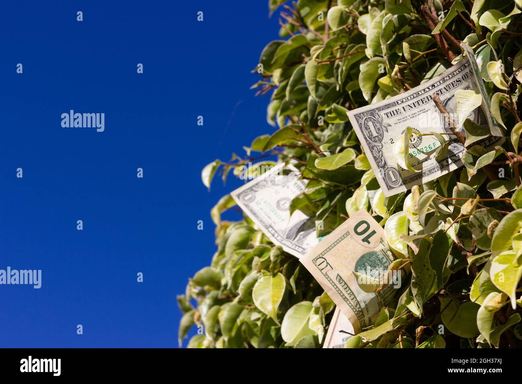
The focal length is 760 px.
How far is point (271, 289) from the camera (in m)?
0.745
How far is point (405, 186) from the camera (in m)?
0.609
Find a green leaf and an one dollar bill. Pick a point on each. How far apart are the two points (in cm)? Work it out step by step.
Green leaf: at (422, 274), depth ≈ 57.9 cm
One dollar bill: at (422, 121), depth ≈ 61.3 cm
Gap across the image ≈ 12.0 cm
Depth gap = 61.3 - 57.9 = 3.4 cm
Total distance = √(gap across the image² + depth gap²) = √(12.0² + 3.4²) = 12.5 cm
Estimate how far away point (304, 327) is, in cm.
72.9
